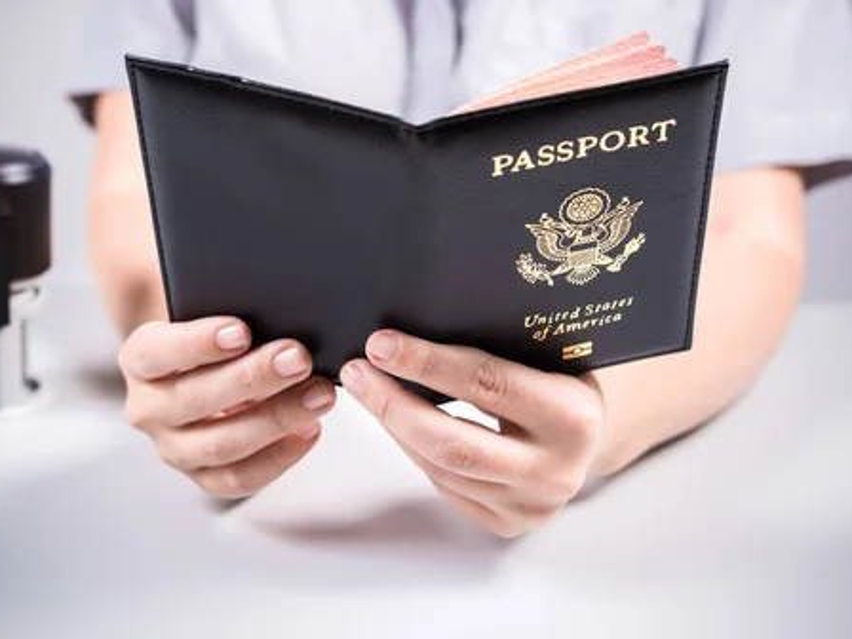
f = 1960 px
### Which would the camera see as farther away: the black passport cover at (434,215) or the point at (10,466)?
point at (10,466)

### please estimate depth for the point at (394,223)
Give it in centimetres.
61.6

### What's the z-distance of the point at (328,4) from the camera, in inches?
35.4

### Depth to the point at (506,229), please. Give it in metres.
0.622

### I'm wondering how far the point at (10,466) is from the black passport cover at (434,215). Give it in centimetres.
25.1

